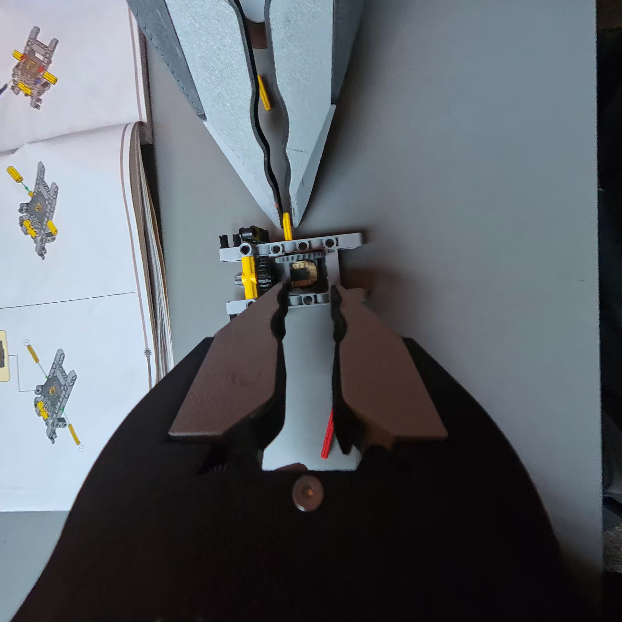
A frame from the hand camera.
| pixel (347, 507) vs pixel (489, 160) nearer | pixel (347, 507) |
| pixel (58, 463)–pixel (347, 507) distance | 24.7 centimeters |
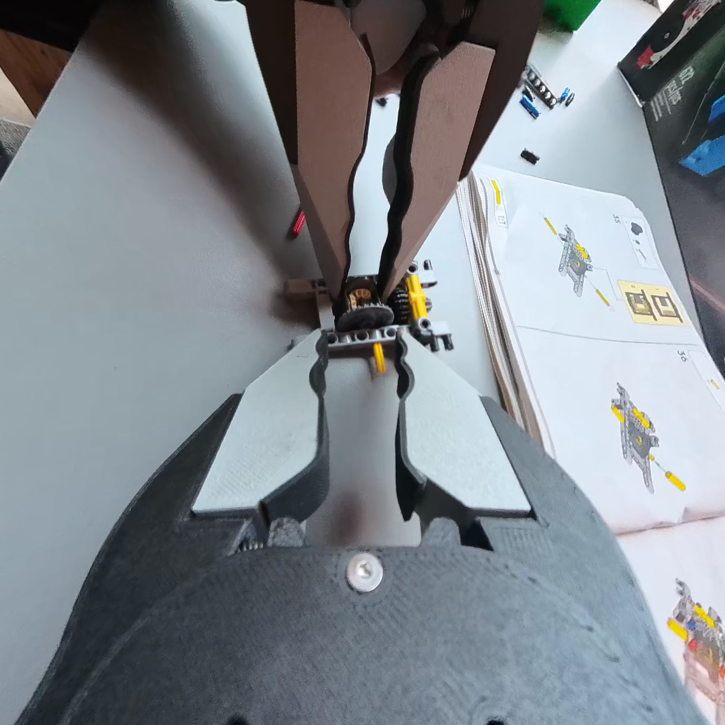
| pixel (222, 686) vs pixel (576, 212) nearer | pixel (222, 686) |
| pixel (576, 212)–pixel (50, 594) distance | 38.9 centimeters |
